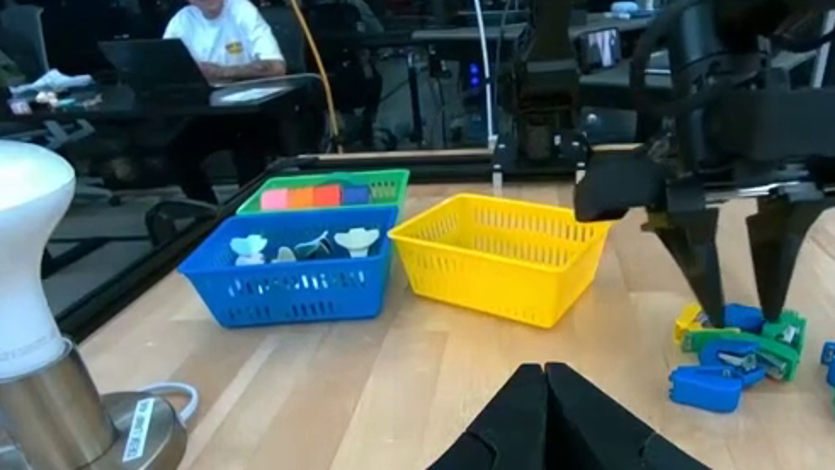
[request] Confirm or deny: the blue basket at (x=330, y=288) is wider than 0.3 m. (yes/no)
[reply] No
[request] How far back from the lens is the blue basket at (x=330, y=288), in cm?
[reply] 41.1 cm from the camera.
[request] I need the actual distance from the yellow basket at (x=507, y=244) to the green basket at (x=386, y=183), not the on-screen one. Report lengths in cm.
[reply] That's roughly 16.0 cm.
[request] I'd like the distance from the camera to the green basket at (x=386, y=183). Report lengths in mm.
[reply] Close to 587 mm.
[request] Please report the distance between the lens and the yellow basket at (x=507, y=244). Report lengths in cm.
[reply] Estimated at 51.9 cm.
